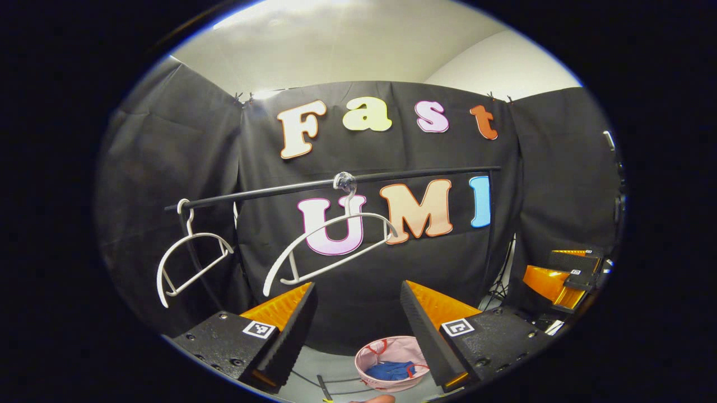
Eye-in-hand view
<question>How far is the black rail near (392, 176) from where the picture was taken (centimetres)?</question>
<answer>34.7</answer>
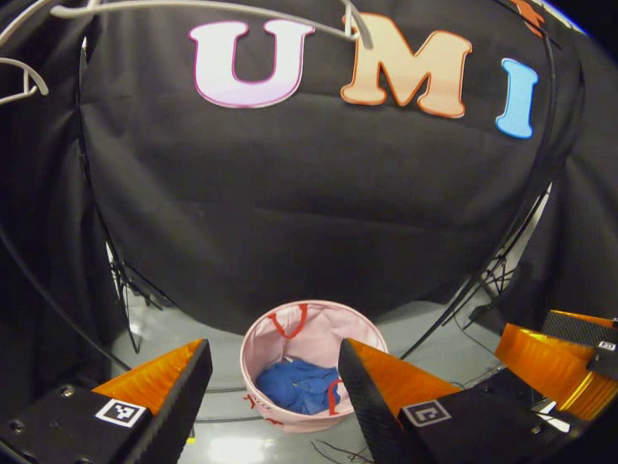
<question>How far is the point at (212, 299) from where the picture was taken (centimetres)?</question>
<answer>93.8</answer>
